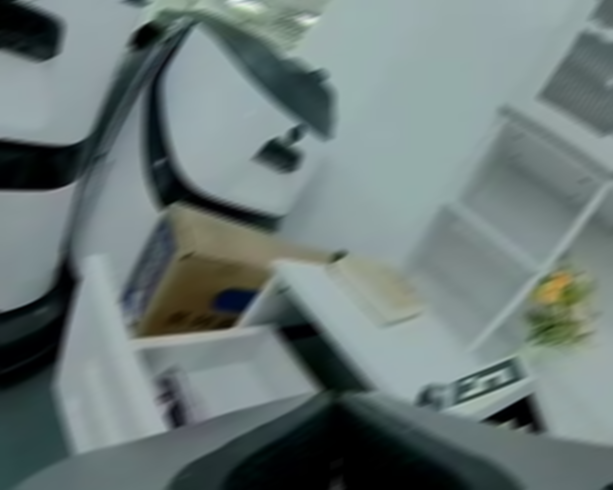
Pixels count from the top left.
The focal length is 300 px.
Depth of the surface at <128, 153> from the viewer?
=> 29.2 in
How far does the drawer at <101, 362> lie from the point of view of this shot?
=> 8.4 in
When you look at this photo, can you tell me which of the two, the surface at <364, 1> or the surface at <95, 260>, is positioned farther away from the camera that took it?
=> The surface at <364, 1>
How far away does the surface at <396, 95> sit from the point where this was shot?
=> 42.4 in
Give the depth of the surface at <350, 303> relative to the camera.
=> 19.7 in
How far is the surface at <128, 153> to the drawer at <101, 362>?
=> 27.6 in
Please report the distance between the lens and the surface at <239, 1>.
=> 183.8 in
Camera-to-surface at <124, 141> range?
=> 29.6 in
